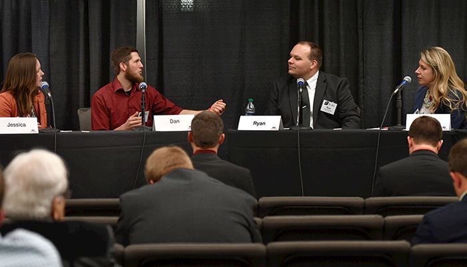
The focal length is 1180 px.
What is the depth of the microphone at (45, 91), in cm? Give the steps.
Edge pixels: (43, 81), (48, 98)
Real span across the view: about 11.9 cm
Span in the image = sqrt((48 - 43)^2 + (98 - 81)^2) = 18 px
Distance from the camera = focal length * real span / span in the image = 1180 * 11.9 / 18 = 780.1 cm
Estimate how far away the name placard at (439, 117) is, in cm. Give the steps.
Edge pixels: (405, 122), (450, 122)
Real span across the view: about 29.9 cm
Span in the image = 450 - 405 = 45 px
Distance from the camera = focal length * real span / span in the image = 1180 * 29.9 / 45 = 784.0 cm
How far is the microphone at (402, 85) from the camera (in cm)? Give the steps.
Edge pixels: (393, 92), (411, 77)
Real span across the view: about 16.1 cm
Span in the image = sqrt((411 - 393)^2 + (92 - 77)^2) = 23 px
Distance from the camera = focal length * real span / span in the image = 1180 * 16.1 / 23 = 826.0 cm
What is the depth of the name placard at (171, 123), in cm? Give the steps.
Edge pixels: (153, 123), (191, 123)
Real span across the view: about 25.6 cm
Span in the image = 191 - 153 = 38 px
Distance from the camera = focal length * real span / span in the image = 1180 * 25.6 / 38 = 794.9 cm
